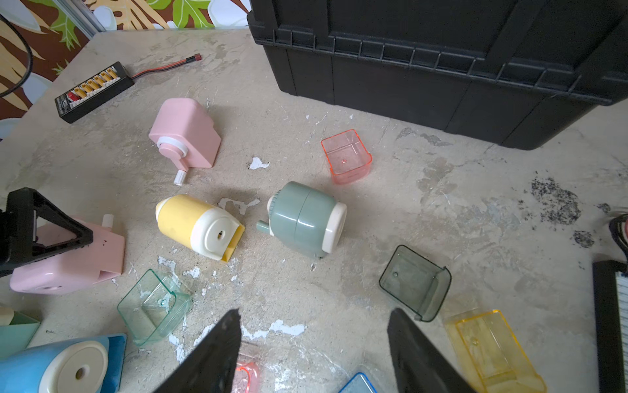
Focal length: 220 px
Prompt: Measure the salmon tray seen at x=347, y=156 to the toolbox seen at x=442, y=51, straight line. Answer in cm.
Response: about 15.3 cm

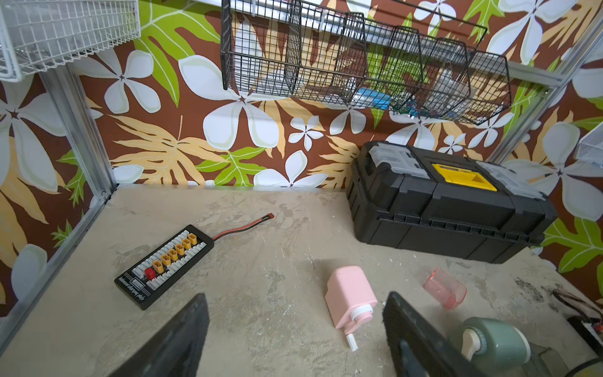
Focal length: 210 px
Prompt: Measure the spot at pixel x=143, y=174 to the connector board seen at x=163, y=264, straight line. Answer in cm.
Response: about 28.7 cm

